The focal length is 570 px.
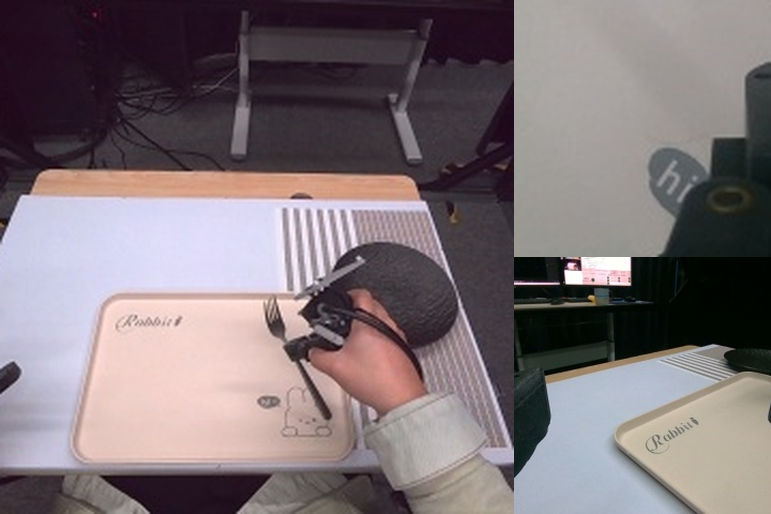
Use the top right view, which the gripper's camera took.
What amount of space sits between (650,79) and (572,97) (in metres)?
0.030

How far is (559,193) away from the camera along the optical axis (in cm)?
20.6

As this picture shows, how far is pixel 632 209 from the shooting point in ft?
0.640

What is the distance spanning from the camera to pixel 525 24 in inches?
8.63

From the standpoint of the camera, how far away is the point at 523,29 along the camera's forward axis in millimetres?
219

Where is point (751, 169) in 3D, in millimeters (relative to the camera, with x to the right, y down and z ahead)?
(15, 6, 76)

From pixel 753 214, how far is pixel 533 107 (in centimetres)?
15.7

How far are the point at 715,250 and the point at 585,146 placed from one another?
145 millimetres

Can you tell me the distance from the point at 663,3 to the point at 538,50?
0.050m

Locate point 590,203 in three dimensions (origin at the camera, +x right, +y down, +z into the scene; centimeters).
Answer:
(-1.6, 2.5, 20.1)

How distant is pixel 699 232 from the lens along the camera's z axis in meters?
0.065

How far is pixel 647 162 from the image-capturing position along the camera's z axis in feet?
0.639

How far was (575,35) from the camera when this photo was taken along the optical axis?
0.211 metres

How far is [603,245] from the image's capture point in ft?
0.649

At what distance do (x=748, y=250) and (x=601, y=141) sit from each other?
143mm

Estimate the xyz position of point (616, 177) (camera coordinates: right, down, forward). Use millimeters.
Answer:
(-8, 16, 198)

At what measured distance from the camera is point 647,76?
19.8cm
